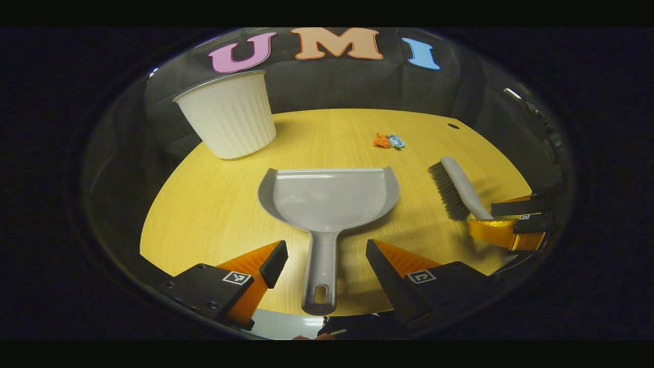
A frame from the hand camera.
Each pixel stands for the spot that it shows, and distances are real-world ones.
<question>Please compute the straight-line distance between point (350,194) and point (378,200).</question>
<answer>3.6 centimetres.</answer>
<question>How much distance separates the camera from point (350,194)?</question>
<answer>20.2 centimetres.</answer>
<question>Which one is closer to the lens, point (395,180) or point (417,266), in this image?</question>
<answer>Point (417,266).</answer>
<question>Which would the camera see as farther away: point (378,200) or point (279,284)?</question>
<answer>Point (378,200).</answer>
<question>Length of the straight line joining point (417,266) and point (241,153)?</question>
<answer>33.5 centimetres.</answer>
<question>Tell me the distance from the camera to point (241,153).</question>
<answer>28.6 centimetres.</answer>
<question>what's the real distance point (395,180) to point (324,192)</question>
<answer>9.1 centimetres.</answer>
